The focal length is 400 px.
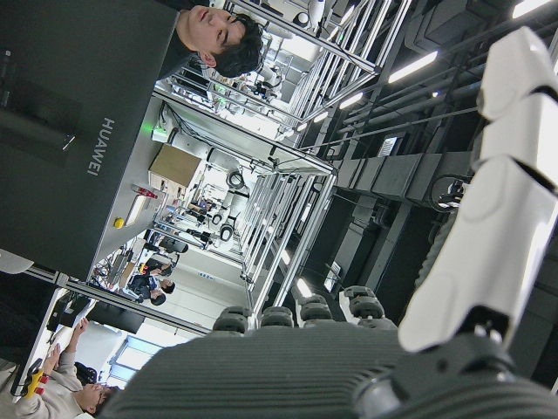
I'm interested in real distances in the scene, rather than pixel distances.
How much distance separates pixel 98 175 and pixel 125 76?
181 mm

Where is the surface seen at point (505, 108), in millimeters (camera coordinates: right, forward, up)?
(62, 110, 28)

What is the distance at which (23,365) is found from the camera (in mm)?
2208

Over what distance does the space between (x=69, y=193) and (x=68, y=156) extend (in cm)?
6.7

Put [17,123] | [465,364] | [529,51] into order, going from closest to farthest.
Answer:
1. [465,364]
2. [529,51]
3. [17,123]

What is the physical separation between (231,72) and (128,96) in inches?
27.45

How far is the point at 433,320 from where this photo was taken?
3.76 inches

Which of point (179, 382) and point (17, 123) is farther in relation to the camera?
point (17, 123)

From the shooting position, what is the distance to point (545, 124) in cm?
10.2

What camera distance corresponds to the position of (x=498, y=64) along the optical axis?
0.387 ft

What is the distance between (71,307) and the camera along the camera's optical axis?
2.310 meters

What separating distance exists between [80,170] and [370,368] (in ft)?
2.434

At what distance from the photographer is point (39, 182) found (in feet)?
2.399

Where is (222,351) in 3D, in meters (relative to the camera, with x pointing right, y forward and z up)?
(-0.015, 0.104, -0.036)

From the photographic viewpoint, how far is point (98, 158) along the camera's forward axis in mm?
723

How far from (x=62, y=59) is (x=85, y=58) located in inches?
1.60

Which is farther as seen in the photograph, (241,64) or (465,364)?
(241,64)

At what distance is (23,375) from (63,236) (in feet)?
6.478

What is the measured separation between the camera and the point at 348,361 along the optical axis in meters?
0.104

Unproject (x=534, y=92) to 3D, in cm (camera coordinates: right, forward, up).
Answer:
(6.7, 10.6, 3.2)

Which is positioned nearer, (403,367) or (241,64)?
(403,367)

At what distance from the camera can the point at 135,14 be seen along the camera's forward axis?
2.226 ft

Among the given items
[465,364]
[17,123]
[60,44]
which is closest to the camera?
[465,364]
